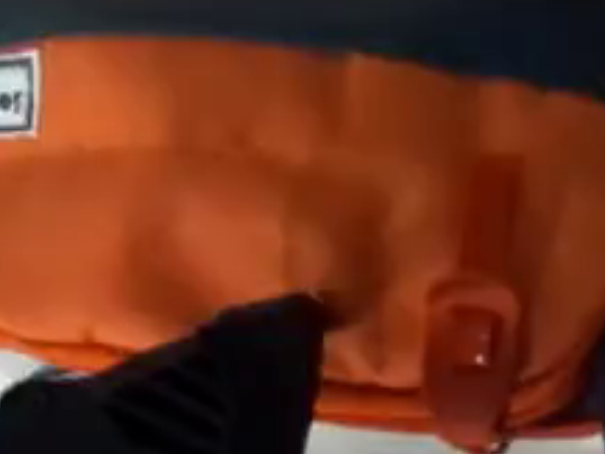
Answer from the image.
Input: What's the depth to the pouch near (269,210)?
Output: ~208 mm
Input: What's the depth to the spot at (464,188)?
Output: ~192 mm
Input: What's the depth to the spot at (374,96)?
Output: ~206 mm
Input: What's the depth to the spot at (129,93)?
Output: ~236 mm
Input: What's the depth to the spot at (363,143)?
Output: ~203 mm
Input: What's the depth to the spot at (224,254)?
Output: ~218 mm
